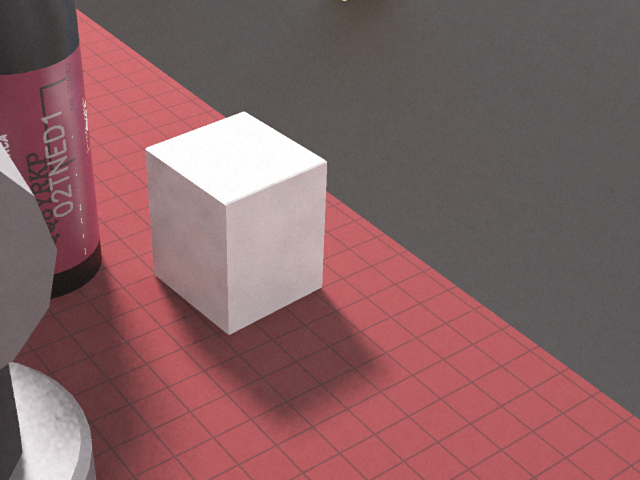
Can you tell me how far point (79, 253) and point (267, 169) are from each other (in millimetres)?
112

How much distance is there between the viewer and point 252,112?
8.853 feet

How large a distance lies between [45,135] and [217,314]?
4.72 inches

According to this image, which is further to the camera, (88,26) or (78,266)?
(88,26)

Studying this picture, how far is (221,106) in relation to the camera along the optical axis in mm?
2719

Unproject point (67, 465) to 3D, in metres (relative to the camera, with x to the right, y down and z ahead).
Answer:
(-0.097, 0.087, 0.414)

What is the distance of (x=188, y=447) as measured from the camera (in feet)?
1.548

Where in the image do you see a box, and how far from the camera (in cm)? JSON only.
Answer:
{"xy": [237, 219], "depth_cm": 50.0}

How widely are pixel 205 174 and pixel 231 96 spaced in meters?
2.287

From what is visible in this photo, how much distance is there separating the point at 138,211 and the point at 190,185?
0.405 ft

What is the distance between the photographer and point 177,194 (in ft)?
1.710

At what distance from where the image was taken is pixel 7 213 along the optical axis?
31.8 centimetres

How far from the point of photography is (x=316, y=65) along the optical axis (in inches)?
115.37

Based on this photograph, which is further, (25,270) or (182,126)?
(182,126)

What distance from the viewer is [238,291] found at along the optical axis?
0.524 m

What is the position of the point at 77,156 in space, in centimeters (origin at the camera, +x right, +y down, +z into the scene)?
(-11.8, -4.1, 52.6)

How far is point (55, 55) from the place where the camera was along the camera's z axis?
19.24 inches

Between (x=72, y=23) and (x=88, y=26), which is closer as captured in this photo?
(x=72, y=23)
